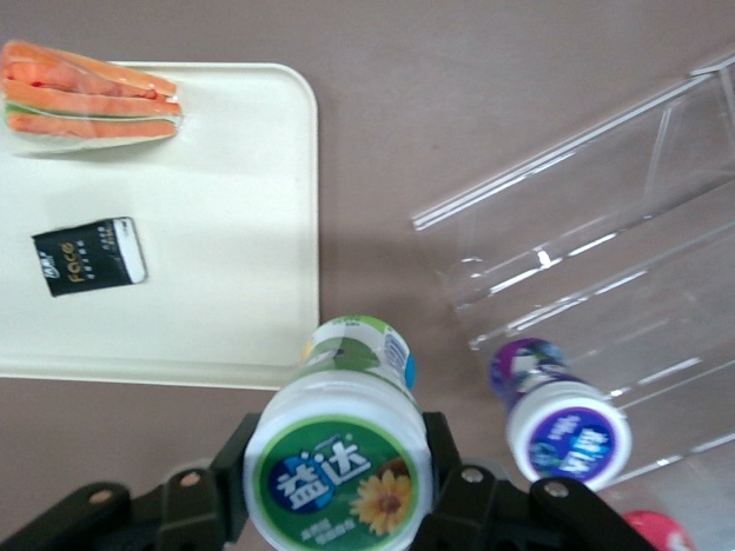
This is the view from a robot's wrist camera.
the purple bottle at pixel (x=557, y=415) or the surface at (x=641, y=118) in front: The purple bottle at pixel (x=557, y=415).
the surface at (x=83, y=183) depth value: 38.1 centimeters.
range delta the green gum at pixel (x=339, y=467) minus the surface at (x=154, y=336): -28.7 centimeters.
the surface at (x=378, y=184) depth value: 36.7 centimeters.
